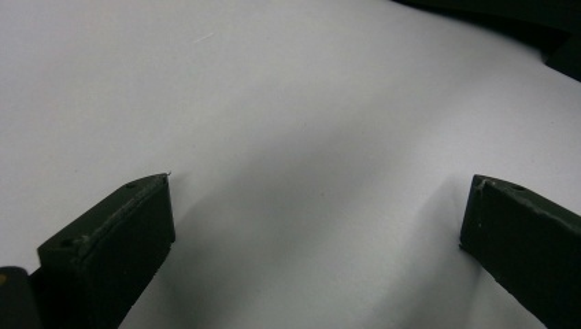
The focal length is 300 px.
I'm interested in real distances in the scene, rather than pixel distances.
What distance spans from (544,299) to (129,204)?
0.307 ft

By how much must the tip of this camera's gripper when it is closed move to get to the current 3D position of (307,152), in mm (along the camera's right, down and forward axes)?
(-3, -12, 2)

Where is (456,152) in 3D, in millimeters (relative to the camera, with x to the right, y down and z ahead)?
(64, -5, 115)

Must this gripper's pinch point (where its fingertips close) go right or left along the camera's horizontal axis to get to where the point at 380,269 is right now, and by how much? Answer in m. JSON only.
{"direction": "right", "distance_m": 0.020}

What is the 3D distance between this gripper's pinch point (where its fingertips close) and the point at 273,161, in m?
0.018

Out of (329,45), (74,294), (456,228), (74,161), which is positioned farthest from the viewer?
(329,45)

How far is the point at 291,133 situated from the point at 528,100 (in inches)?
3.98

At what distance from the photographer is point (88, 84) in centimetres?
13.0

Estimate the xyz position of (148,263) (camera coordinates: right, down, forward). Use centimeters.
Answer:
(-3.5, 2.5, 7.3)

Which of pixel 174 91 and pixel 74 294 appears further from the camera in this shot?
pixel 174 91

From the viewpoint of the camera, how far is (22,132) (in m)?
0.121

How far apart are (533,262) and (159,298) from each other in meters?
0.102

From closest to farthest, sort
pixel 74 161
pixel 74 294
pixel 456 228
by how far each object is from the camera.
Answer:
pixel 74 294, pixel 456 228, pixel 74 161

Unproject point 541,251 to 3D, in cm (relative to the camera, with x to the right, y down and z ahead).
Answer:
(5.4, 1.9, 6.4)

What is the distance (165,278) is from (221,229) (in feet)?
0.076

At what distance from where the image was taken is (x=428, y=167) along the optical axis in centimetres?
11.2

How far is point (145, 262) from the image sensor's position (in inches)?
2.83

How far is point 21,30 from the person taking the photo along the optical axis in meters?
0.145

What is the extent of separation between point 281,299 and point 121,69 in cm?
12.0

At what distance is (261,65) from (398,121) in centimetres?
6.4

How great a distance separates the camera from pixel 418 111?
0.403ft

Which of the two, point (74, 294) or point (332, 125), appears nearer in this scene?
point (74, 294)

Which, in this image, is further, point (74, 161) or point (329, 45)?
point (329, 45)

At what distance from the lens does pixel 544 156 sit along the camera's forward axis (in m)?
0.114

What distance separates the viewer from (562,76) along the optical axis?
130 mm

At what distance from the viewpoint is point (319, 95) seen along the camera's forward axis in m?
0.127

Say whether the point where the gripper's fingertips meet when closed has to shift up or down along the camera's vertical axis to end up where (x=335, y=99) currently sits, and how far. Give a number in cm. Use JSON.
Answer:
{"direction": "up", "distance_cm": 3.5}
